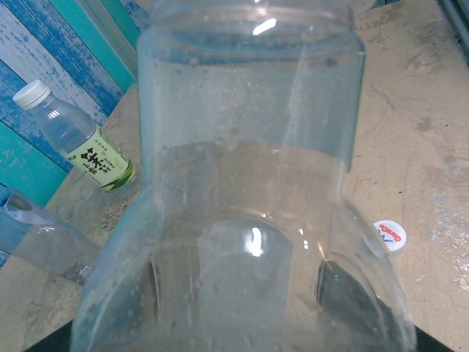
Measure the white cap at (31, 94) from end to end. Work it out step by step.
True size ≈ 3.7 cm
Edges: (19, 105), (44, 84)
Size in pixels = √((44 − 19)² + (105 − 84)²) = 33 px
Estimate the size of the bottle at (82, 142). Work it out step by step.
True size ≈ 19.5 cm
Edges: (25, 86), (131, 191)
Size in pixels = √((131 − 25)² + (191 − 86)²) = 149 px
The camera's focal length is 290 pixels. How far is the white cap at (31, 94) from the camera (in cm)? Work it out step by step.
Distance = focal length × true size ÷ size in pixels = 290 × 3.7 ÷ 33 = 32.5 cm
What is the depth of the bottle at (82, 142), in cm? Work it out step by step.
Distance = focal length × true size ÷ size in pixels = 290 × 19.5 ÷ 149 = 38.0 cm
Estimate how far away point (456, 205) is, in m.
0.255
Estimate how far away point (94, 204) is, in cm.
49.3
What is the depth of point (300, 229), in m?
0.229
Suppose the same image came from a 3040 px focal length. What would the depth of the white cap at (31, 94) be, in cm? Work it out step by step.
Distance = focal length × true size ÷ size in pixels = 3040 × 3.7 ÷ 33 = 340.8 cm
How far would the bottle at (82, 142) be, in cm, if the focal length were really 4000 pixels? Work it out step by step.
Distance = focal length × true size ÷ size in pixels = 4000 × 19.5 ÷ 149 = 523.5 cm
